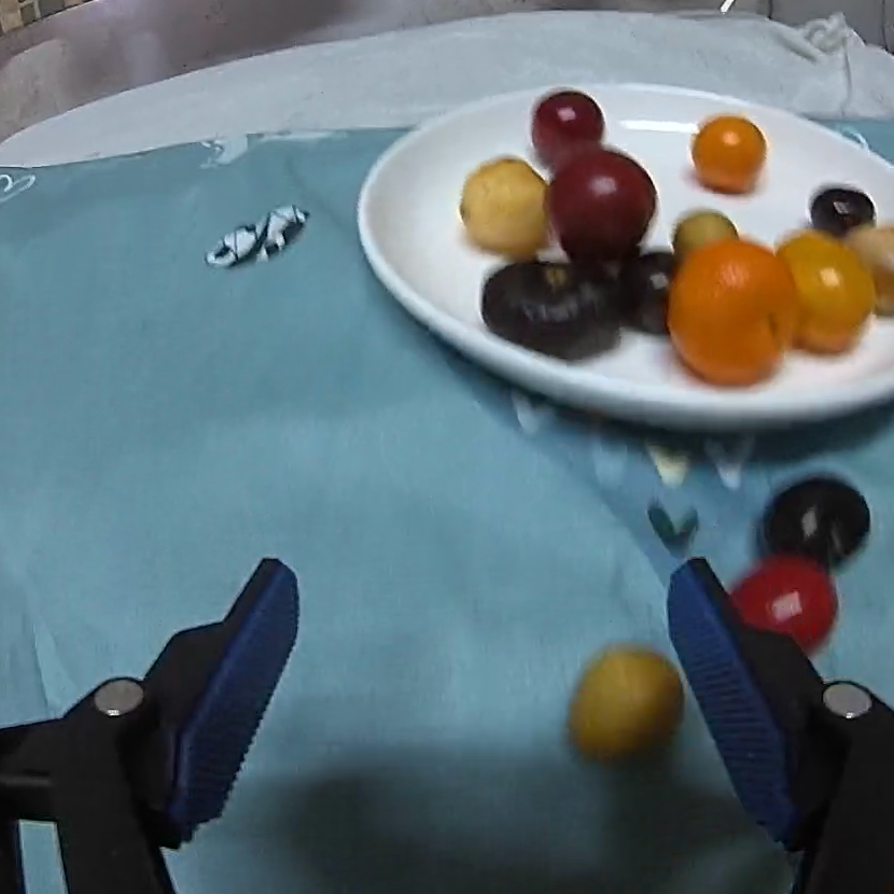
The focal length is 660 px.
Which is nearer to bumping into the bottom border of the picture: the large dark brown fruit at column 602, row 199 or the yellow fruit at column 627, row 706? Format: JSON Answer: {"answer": "the yellow fruit"}
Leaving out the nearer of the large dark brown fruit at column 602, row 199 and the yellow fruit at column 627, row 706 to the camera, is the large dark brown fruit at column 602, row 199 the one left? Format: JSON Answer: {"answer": "yes"}
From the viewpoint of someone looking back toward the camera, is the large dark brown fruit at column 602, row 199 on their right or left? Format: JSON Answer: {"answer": "left"}
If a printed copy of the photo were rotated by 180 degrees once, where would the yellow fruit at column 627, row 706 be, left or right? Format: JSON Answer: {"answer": "left"}
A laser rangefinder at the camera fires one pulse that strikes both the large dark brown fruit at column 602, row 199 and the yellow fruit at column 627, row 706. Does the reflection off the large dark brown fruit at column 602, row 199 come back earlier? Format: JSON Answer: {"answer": "no"}
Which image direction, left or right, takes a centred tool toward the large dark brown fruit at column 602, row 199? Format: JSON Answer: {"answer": "right"}
